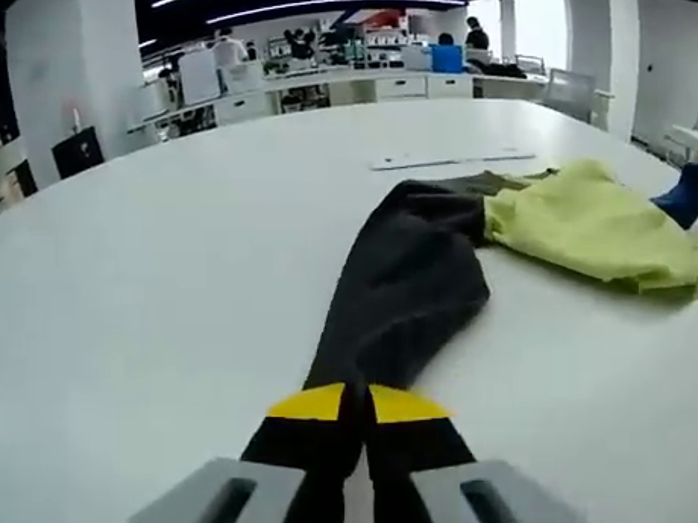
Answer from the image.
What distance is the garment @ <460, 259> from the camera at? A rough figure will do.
The camera is 23 centimetres from the garment @ <460, 259>.
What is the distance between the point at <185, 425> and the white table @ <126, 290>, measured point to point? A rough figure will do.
I get 21 centimetres.
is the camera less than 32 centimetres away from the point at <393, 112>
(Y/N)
N
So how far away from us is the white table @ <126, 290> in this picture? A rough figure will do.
30 centimetres from the camera.
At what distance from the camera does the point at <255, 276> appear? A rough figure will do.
It's about 29 centimetres away.
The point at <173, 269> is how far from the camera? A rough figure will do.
Around 32 centimetres.
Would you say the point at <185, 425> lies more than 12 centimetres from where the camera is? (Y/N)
Y
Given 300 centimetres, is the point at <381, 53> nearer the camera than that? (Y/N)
N
